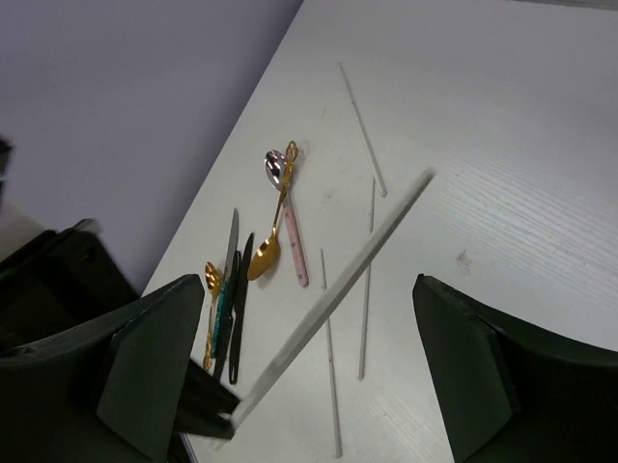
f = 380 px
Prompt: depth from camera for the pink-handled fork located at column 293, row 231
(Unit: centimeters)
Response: Close to 51.3 centimeters.

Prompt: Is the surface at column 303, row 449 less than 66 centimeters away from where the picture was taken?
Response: Yes

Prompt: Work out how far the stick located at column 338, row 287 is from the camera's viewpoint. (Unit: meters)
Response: I'd estimate 0.448 meters.

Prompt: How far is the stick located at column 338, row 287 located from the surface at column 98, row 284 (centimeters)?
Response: That's roughly 30.2 centimeters.

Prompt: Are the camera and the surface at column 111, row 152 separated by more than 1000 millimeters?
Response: No

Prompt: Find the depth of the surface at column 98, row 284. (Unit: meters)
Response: Looks like 0.184 meters.

